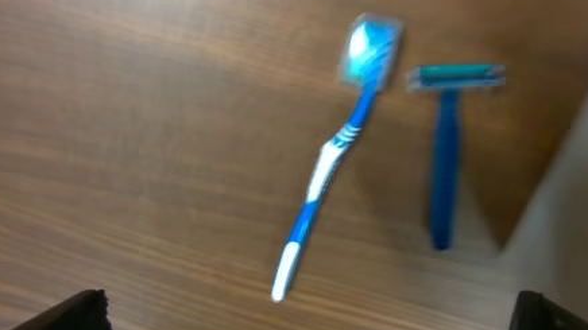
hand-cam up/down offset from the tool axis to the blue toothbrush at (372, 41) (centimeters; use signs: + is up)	+2.7
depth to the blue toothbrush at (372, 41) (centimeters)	22.5
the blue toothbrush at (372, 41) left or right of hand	right
